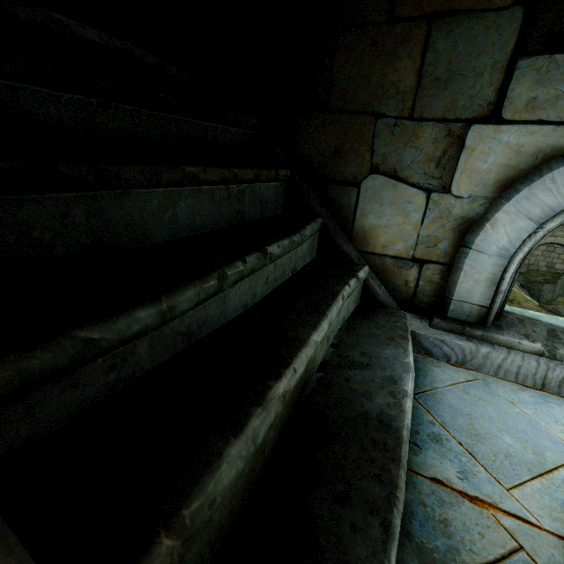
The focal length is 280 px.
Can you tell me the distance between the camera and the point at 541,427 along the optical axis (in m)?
1.37

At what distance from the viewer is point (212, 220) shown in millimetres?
1305

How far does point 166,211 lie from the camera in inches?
41.5

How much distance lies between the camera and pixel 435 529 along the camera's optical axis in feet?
3.09

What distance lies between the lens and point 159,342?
755 millimetres

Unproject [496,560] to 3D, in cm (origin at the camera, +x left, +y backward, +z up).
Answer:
(-67, -87, -86)

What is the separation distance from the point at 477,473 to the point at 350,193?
5.63 feet

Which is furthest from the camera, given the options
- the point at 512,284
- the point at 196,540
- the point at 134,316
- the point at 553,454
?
the point at 512,284

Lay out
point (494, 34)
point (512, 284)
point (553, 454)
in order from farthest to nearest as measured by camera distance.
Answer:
1. point (512, 284)
2. point (494, 34)
3. point (553, 454)

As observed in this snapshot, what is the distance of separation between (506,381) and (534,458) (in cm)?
55

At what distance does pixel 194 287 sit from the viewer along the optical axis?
0.83 metres

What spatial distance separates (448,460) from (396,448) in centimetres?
47

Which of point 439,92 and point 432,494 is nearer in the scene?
point 432,494

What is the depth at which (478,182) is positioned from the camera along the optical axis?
1.72m

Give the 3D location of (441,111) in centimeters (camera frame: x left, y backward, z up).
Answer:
(-96, -169, 102)

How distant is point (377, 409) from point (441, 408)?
2.04 feet

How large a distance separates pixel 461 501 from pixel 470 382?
78 cm

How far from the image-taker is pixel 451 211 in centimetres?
183

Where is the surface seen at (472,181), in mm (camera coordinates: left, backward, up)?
(-1170, -1729, 613)

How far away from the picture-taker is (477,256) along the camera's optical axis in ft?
5.90

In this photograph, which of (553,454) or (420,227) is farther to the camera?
(420,227)

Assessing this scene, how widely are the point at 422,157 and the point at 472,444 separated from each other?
5.30 feet

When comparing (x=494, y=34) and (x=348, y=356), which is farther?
(x=494, y=34)
